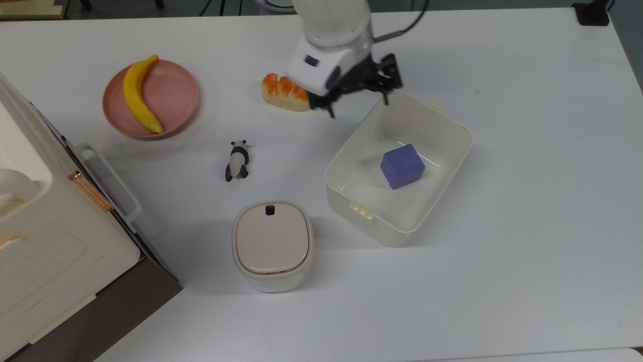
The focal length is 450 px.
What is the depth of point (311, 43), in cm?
57.2
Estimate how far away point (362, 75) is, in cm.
63.5
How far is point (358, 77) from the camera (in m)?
0.634
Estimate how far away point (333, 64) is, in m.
0.563
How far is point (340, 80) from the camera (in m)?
0.634
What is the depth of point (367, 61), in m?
0.624
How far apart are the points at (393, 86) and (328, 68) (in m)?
0.184
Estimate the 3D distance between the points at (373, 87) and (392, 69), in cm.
4.2
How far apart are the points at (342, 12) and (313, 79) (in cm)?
9.4
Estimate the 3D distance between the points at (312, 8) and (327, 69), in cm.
8.5
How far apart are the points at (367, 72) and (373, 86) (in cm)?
5.2
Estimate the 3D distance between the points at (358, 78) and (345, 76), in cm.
2.0
